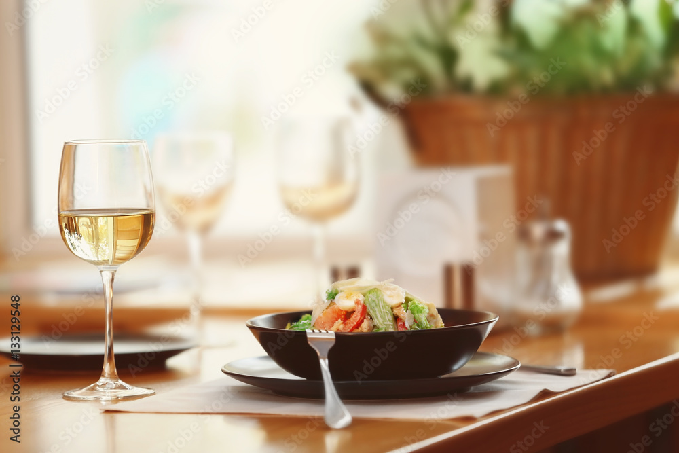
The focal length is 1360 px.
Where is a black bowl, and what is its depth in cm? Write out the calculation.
Position in the image: (377, 347)
Edges: (265, 349), (483, 341)
Size in pixels = √((483 - 265)² + (349 - 341)²) = 218 px
Physical size ≈ 16.8 cm
Depth = focal length · physical size / size in pixels = 1360 · 16.8 / 218 = 104.8 cm
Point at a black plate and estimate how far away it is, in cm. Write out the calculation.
Position in the image: (372, 389)
Edges: (225, 373), (517, 369)
Size in pixels = √((517 - 225)² + (373 - 369)²) = 292 px
Physical size ≈ 22.5 cm
Depth = focal length · physical size / size in pixels = 1360 · 22.5 / 292 = 104.8 cm
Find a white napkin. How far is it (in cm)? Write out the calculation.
Position in the image: (406, 410)
Edges: (108, 410), (610, 373)
Size in pixels = √((610 - 108)² + (410 - 373)²) = 503 px
Physical size ≈ 38.9 cm
Depth = focal length · physical size / size in pixels = 1360 · 38.9 / 503 = 105.2 cm
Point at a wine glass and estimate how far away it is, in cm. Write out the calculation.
Position in the image: (107, 227)
Edges: (105, 140), (109, 399)
Size in pixels = √((109 - 105)² + (399 - 140)²) = 259 px
Physical size ≈ 21.0 cm
Depth = focal length · physical size / size in pixels = 1360 · 21.0 / 259 = 110.3 cm
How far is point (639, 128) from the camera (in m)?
1.81
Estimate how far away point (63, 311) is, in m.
1.85
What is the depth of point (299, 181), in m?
1.58
